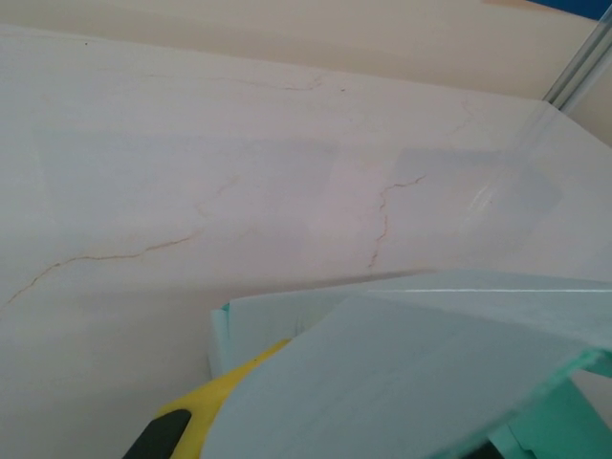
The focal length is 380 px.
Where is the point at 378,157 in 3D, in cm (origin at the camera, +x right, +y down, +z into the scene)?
(6.8, -6.8, 35.5)

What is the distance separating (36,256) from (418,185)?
288 mm

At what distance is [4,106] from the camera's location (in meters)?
0.264

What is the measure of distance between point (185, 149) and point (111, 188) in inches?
2.63

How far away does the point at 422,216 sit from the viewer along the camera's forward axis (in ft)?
1.010

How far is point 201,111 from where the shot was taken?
1.079ft

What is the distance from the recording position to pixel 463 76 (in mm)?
579

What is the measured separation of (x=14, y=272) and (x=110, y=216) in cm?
5.6

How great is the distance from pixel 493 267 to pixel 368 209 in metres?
0.105

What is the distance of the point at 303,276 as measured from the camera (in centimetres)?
22.9

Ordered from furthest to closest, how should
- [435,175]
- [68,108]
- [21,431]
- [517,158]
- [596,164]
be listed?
[596,164] > [517,158] > [435,175] > [68,108] > [21,431]

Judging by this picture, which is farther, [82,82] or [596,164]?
[596,164]

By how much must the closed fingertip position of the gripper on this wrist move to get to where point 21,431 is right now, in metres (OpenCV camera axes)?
(-0.108, 0.041, 0.046)

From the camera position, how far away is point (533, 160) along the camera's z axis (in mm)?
453

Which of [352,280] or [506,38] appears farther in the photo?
[506,38]

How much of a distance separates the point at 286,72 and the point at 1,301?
1.192 ft

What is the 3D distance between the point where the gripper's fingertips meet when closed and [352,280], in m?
0.147

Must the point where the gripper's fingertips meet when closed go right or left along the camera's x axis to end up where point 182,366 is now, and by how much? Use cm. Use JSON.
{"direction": "left", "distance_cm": 5.9}

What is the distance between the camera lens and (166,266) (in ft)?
0.683

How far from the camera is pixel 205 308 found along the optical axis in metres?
0.197

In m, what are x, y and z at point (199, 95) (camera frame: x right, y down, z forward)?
(-0.099, -0.124, 0.348)

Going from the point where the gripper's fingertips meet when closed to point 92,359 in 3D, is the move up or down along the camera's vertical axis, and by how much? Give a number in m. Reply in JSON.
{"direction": "down", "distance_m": 0.022}

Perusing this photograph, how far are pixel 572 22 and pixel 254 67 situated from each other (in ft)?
1.683

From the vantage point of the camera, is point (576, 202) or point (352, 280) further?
point (576, 202)

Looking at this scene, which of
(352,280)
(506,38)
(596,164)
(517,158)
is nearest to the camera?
(352,280)

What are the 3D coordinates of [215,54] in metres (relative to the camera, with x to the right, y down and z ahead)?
(-0.103, -0.196, 0.422)

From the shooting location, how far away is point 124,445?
14.5 cm
